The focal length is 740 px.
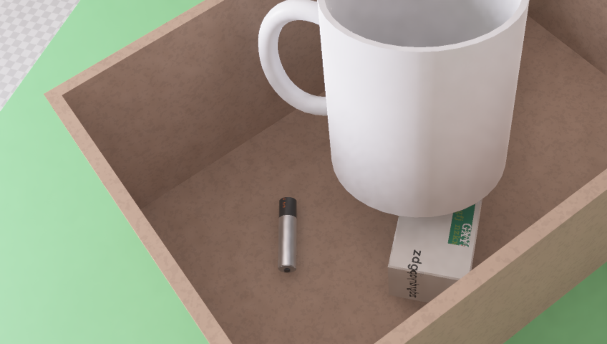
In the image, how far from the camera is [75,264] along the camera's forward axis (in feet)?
1.46

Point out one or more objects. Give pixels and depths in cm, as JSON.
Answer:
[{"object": "battery", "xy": [287, 235], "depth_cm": 42.3}]

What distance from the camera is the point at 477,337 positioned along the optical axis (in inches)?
13.51

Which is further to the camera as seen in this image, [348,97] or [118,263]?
[118,263]

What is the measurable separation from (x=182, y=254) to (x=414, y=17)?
18.8 cm

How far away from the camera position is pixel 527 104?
464 millimetres

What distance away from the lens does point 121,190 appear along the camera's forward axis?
1.061ft

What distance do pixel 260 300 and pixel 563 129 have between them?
209 millimetres

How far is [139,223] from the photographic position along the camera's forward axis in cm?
31.4

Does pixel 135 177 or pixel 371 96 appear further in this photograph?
pixel 135 177

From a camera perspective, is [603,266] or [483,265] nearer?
[483,265]

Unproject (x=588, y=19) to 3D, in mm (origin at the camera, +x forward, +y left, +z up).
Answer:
(454, -173, 93)

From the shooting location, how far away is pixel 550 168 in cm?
43.9

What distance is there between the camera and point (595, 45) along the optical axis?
1.514 ft

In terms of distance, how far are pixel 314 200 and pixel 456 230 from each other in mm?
96

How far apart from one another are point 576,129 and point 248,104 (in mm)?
199

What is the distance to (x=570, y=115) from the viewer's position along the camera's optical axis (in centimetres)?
45.6

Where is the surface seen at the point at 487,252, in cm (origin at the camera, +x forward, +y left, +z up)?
(41.5, -10.3, -4.5)
